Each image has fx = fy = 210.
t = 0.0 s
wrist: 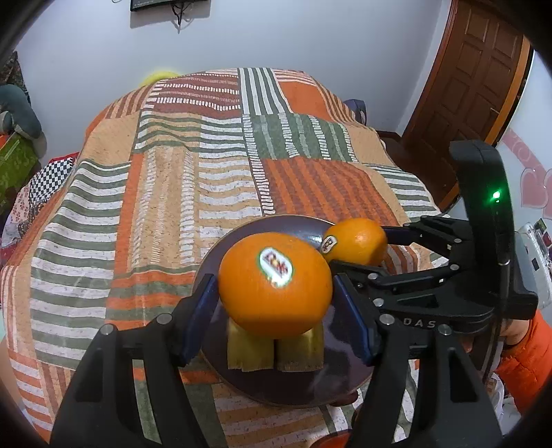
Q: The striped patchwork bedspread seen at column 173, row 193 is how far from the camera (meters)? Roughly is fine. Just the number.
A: 0.24
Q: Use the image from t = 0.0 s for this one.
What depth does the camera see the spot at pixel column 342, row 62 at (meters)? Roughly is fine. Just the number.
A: 1.10
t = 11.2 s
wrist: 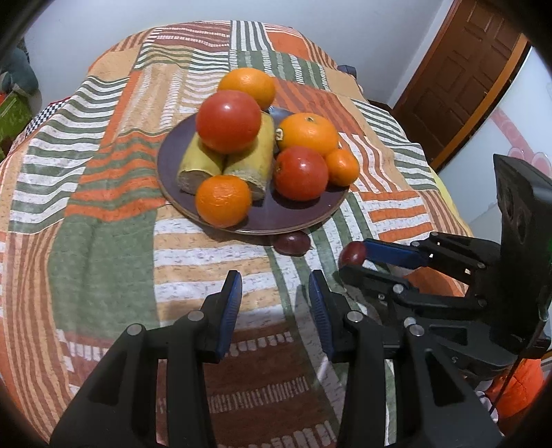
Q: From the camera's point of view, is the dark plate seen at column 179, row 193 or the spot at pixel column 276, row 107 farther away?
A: spot at pixel column 276, row 107
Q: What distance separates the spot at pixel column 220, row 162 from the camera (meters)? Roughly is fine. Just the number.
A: 0.16
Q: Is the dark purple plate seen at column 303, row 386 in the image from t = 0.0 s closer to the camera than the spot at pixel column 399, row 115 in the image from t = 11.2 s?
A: Yes
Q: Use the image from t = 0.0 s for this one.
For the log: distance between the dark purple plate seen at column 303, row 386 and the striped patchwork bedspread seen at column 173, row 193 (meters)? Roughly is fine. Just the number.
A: 0.25
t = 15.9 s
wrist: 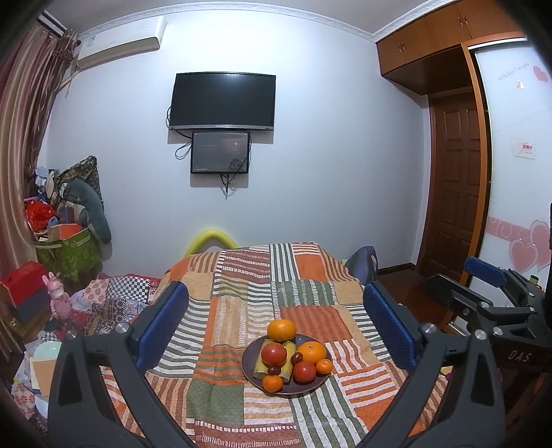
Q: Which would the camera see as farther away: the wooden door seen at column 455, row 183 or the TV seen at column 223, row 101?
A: wooden door
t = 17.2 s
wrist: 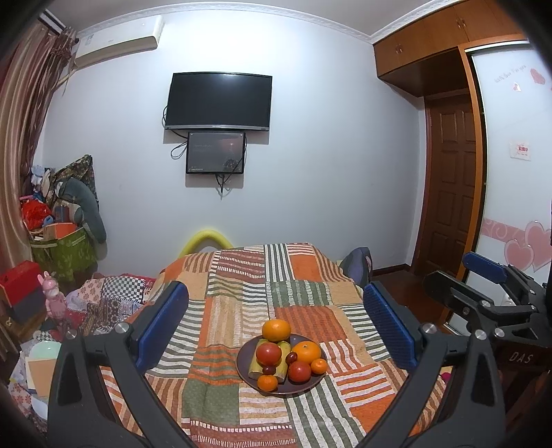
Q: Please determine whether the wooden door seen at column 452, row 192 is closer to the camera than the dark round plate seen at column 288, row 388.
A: No
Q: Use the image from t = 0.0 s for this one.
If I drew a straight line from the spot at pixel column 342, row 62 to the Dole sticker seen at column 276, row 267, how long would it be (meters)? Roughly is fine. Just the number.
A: 1.56
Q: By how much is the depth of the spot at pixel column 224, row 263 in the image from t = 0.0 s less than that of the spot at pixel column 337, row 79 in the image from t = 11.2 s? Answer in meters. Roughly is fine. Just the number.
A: 0.31
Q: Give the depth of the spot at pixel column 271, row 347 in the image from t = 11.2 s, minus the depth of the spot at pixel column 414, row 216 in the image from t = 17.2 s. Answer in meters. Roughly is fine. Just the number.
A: -1.89
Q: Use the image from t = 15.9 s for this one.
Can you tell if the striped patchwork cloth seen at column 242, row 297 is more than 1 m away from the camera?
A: No
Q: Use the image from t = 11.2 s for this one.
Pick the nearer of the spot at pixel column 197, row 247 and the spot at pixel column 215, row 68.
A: spot at pixel column 197, row 247
